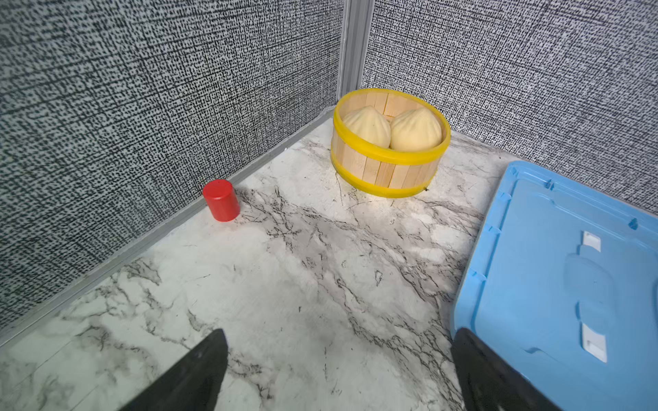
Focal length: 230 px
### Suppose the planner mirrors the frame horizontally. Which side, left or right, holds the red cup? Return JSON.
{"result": "right"}

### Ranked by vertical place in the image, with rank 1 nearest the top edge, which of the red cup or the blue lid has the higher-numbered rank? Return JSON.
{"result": "the blue lid"}

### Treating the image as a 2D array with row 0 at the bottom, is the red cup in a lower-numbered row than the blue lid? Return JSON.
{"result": "no"}

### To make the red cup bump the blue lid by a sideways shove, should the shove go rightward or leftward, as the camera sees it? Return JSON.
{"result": "rightward"}

